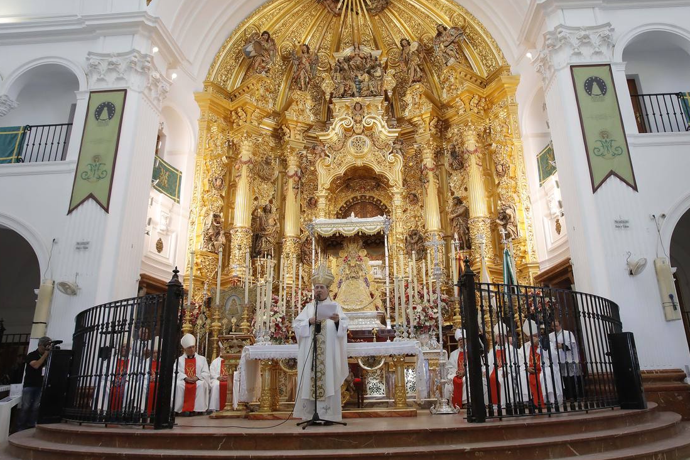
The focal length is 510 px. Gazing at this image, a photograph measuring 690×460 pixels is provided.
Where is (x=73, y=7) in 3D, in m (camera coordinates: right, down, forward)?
(-6.21, -5.11, 12.01)

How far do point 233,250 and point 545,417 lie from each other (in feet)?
31.6

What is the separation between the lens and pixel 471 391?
5489 mm

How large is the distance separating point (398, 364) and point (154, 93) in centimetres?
822

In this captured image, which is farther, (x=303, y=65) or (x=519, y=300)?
(x=303, y=65)

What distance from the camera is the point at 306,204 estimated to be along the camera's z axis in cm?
1502

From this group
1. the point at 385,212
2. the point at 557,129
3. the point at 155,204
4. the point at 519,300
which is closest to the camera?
the point at 519,300

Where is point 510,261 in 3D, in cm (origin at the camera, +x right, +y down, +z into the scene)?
(366, 69, 1097)

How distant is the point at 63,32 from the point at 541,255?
39.4 ft

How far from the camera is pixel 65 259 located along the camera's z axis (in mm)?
9801

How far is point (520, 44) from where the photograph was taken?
12.0m

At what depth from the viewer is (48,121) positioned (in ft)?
41.4

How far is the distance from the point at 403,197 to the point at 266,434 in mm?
10174

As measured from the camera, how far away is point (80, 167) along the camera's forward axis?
34.2 ft

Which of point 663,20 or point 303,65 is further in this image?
point 303,65

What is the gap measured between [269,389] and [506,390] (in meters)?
3.33

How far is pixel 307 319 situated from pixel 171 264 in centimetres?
757

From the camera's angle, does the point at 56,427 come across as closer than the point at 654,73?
Yes

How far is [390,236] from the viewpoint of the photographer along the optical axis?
557 inches

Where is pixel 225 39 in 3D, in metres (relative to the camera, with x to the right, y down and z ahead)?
(-3.33, -5.36, 14.42)

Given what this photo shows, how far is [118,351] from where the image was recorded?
6.66 meters

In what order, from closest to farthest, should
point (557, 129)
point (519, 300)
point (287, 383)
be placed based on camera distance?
point (519, 300) → point (287, 383) → point (557, 129)

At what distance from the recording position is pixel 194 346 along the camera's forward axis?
891 cm
